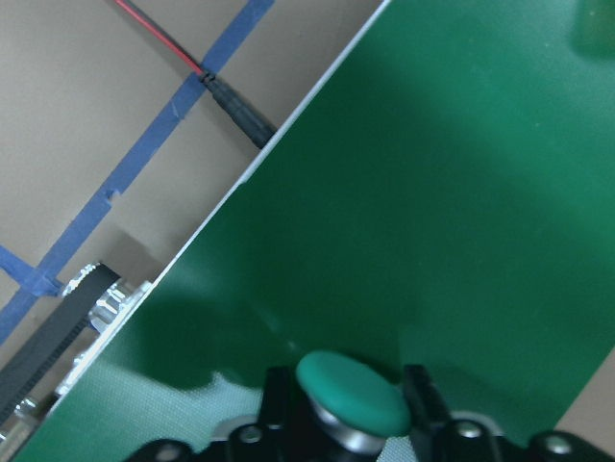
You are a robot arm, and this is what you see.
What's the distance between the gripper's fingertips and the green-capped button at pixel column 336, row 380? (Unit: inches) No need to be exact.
That's about 1 inch.
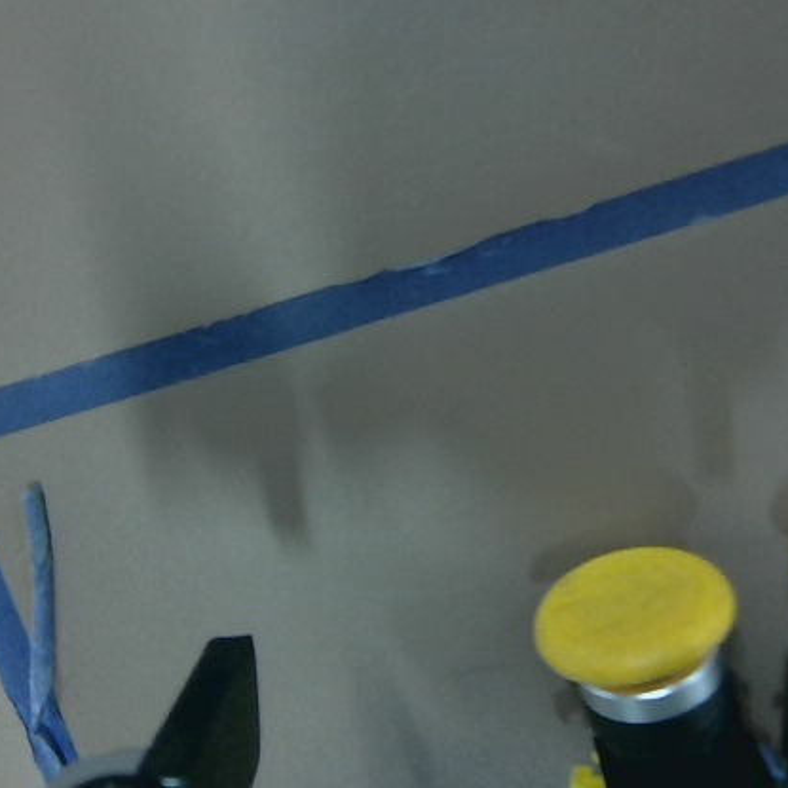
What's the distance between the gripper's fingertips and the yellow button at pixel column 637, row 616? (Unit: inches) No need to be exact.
That's about 1 inch.
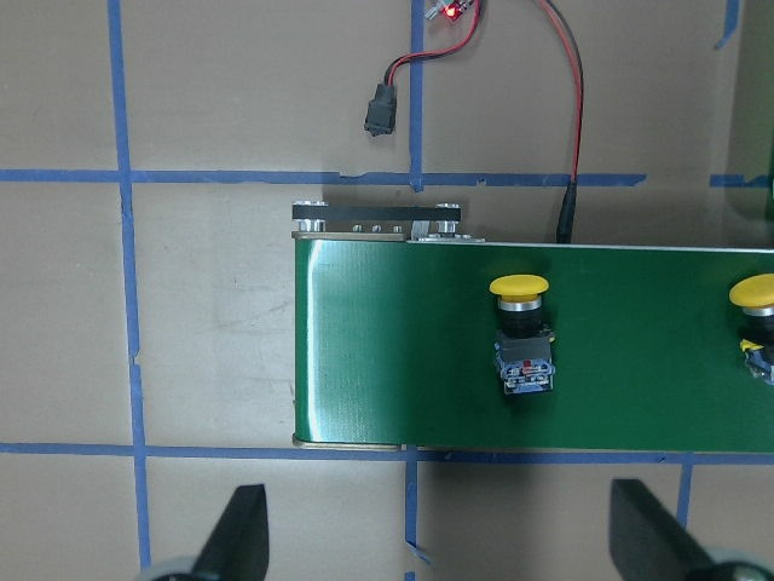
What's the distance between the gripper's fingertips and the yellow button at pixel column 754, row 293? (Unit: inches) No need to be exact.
That's about 13 inches.
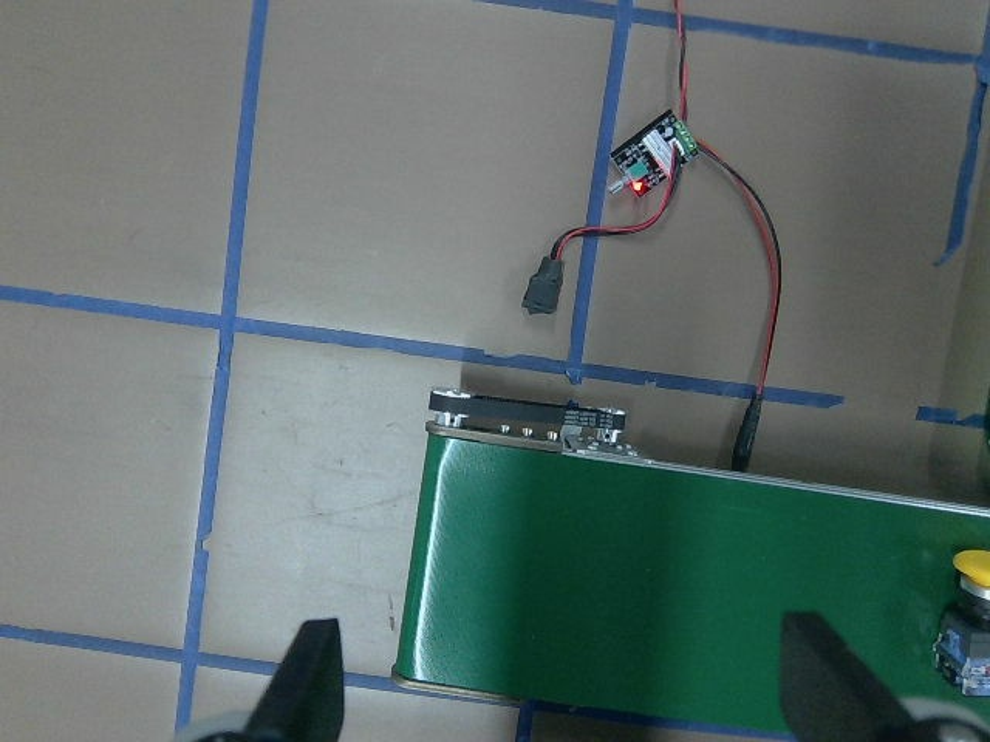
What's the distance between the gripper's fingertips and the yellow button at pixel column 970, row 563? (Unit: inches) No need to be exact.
That's about 15 inches.
